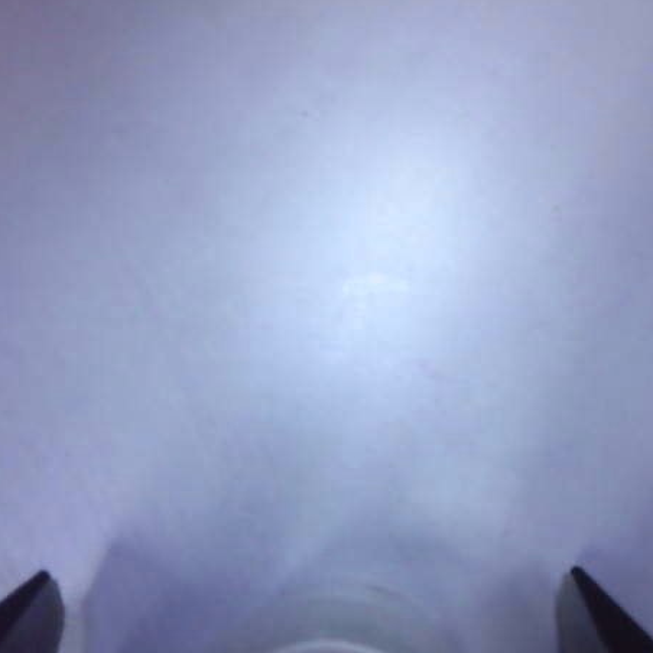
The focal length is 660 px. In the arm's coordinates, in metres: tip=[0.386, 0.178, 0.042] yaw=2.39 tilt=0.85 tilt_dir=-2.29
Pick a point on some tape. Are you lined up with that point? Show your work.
Tape: pixel (324, 652)
Spot straight below the gripper: (322, 577)
Offset right in the image ≈ 0.000 m
Offset up in the image ≈ -0.011 m
Image right, in the arm's axes = (cos(yaw), sin(yaw)) = (cos(2.39), sin(2.39)) = (-0.731, 0.683)
Image up, in the arm's axes = (-sin(yaw), cos(yaw)) = (-0.683, -0.731)
Move = offset right * image right + offset up * image up = 0.000 * (-0.731, 0.683) + (-0.011) * (-0.683, -0.731) = (0.008, 0.008) m
Goal = tip + move = (0.386, 0.178) + (0.008, 0.008) = (0.394, 0.186) m
Distance to move = sqrt(0.008^2 + 0.008^2) = 0.011 m
Lined up (within 0.02 m)? 0.011 < 0.02, so yes
